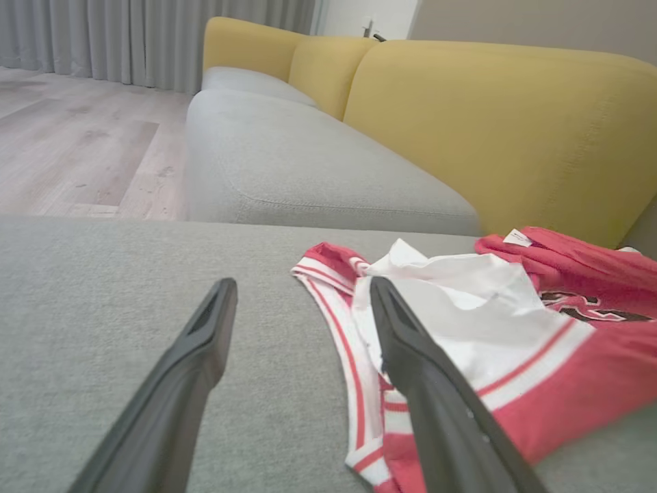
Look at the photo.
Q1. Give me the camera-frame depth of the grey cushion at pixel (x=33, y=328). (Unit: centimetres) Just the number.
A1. 16.9

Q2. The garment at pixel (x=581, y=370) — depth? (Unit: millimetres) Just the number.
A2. 203

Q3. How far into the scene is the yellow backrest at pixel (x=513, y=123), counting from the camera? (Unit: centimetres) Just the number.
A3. 74.4

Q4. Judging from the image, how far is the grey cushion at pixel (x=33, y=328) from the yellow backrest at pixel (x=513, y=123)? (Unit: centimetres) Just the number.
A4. 85.7

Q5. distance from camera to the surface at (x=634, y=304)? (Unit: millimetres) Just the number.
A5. 293

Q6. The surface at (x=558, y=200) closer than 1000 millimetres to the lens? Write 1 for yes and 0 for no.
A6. 1

